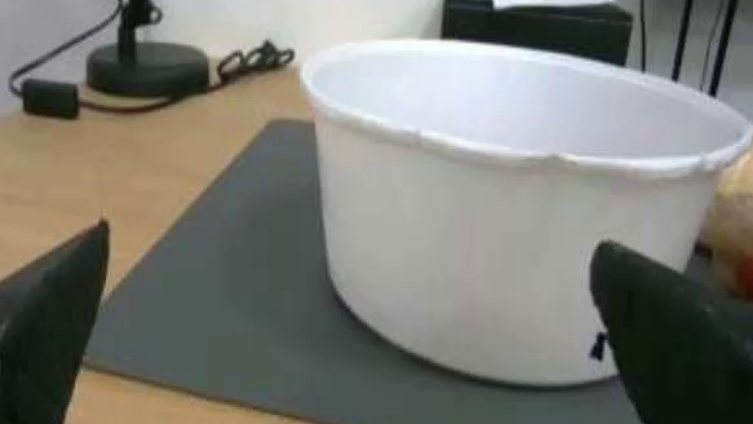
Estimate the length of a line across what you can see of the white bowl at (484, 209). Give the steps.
Real span ≈ 17.7 cm
Opposite edges: (320, 183), (693, 244)
Apparent span = √((693 - 320)² + (244 - 183)²) = 378 px
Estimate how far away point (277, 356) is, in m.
0.319
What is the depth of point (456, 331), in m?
0.299
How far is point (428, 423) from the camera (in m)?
0.283
